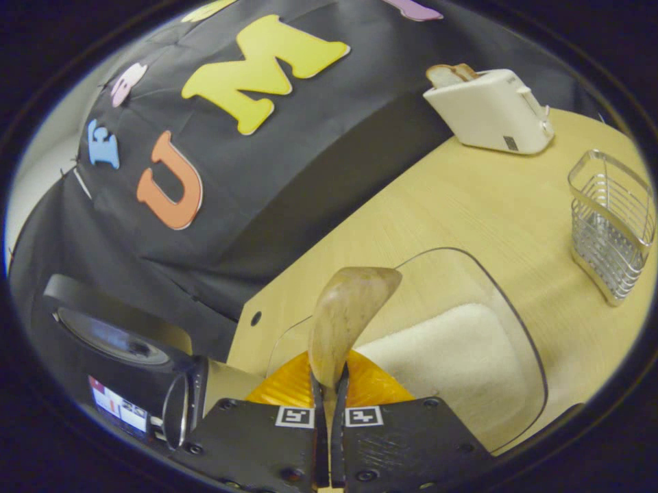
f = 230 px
**Which is nearer in depth, point [327, 328] or point [327, 112]?**
Point [327, 328].

**Is point [258, 405] more in the foreground than point [364, 115]? (Y/N)**
Y.

**How far away does point [263, 410] sit from the point where this was shot, in cm?**
~6.0 centimeters.

**Which is nearer to us in this shot, point [140, 207] or point [385, 223]?**
Point [385, 223].

